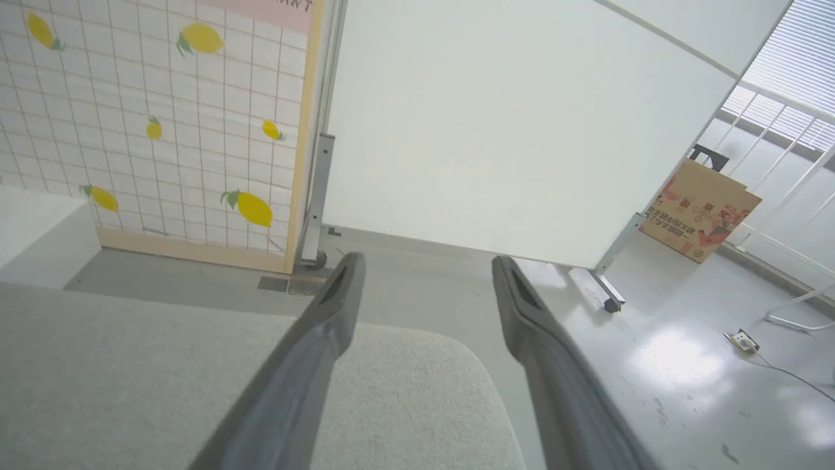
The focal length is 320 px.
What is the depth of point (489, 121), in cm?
92.4
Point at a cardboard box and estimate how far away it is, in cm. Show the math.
Location: (701, 212)
Edges: (672, 248), (726, 176)
Size in pixels = sqrt((726 - 672)^2 + (248 - 176)^2) = 90 px
Actual size: about 50.3 cm
Depth = focal length * actual size / size in pixels = 320 * 50.3 / 90 = 178.8 cm
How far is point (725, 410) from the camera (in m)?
1.001
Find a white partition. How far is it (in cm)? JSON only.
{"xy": [509, 131], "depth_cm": 94.9}
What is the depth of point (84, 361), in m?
0.281
